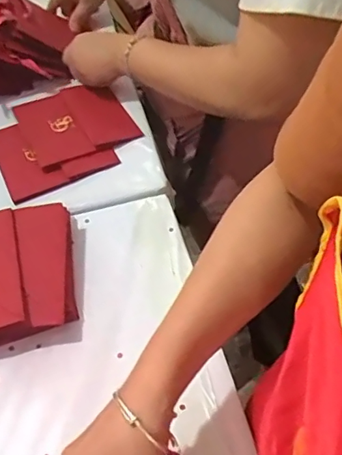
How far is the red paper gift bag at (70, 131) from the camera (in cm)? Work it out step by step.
Edge pixels: (25, 140), (123, 107)
Physical span ≈ 13.7 cm
Span in pixels = √((123 - 25)² + (140 - 107)²) = 103 px
Focal length ≈ 500 px
Distance from the camera = focal length · physical span / span in pixels = 500 · 13.7 / 103 = 66.5 cm
